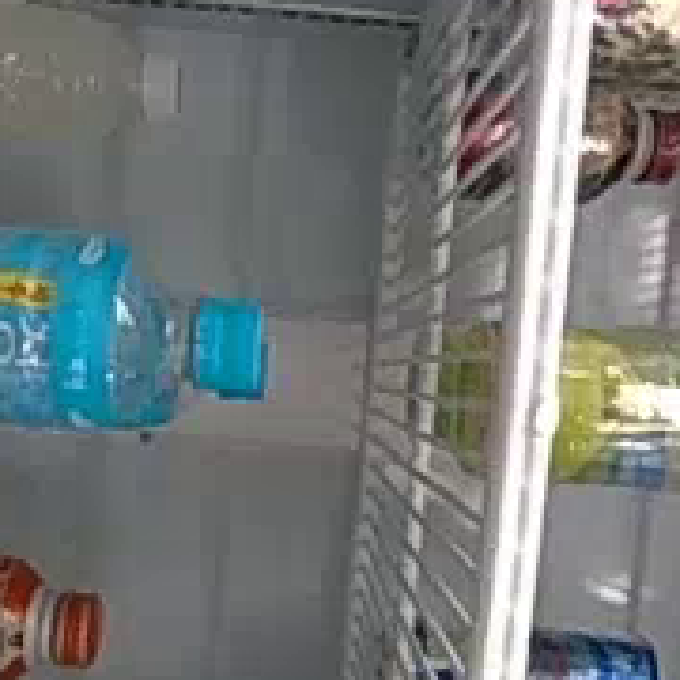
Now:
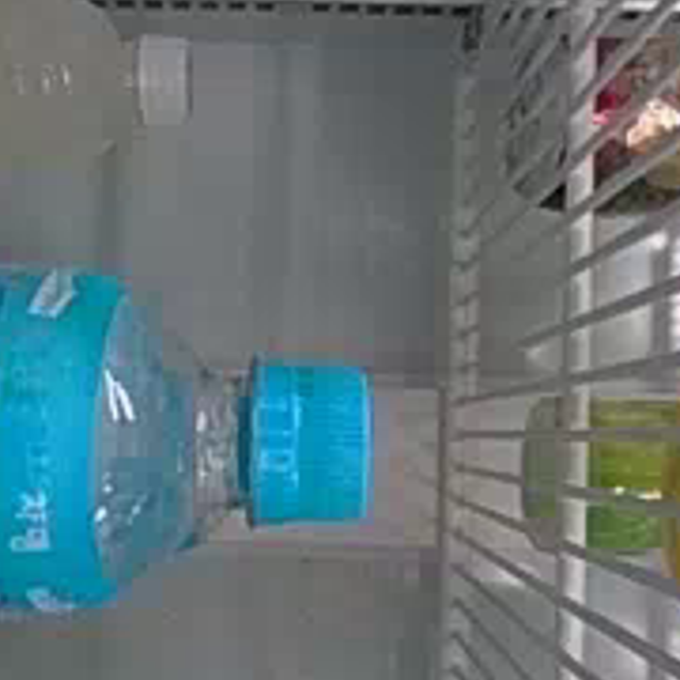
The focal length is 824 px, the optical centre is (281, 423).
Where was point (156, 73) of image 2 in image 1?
[155, 82]
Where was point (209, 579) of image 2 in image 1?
[181, 465]
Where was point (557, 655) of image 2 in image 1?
[410, 510]
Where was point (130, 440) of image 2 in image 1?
[129, 336]
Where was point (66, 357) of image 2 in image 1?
[97, 288]
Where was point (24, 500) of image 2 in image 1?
[72, 362]
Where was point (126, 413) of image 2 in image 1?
[128, 321]
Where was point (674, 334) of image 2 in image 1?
hidden
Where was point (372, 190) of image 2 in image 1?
[326, 164]
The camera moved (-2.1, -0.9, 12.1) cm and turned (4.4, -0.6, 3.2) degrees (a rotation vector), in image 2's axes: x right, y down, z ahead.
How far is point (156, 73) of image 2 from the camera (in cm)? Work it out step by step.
In image 1: (155, 82)
Lens distortion: small
With the camera's turn undone = (155, 82) rotated by (-4.4, 0.6, -3.2) degrees = (151, 161)
Disparity in y = 161 − 73 = 88 px
Pixels from centre = 161 − 423 = -262 px
Depth = (focal length × move down − pixels from centre × move ahead) ÷ disparity = (824 × (-0.9) − (-262) × 12.1) ÷ 88 = (-741.6 − (-3170.2)) ÷ 88 = 2428.6 ÷ 88 = 27.6 cm
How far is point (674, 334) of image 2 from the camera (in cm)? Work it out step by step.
In image 1: hidden, so can't triangulate
Depth ≈ 44.7 cm
